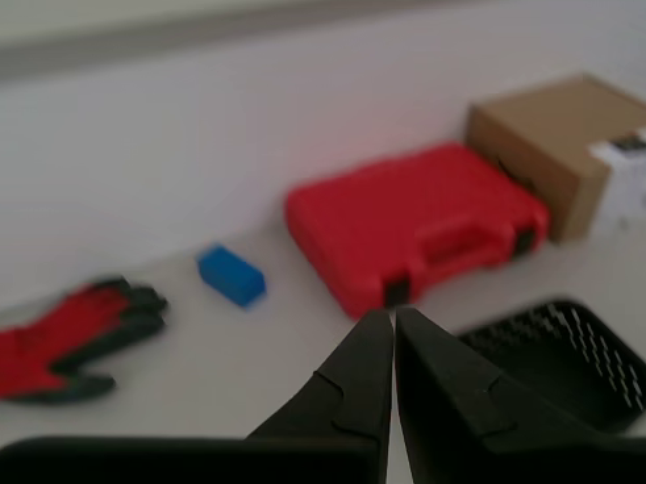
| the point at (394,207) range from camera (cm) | 60 |
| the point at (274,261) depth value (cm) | 64 |
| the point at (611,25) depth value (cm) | 74 |
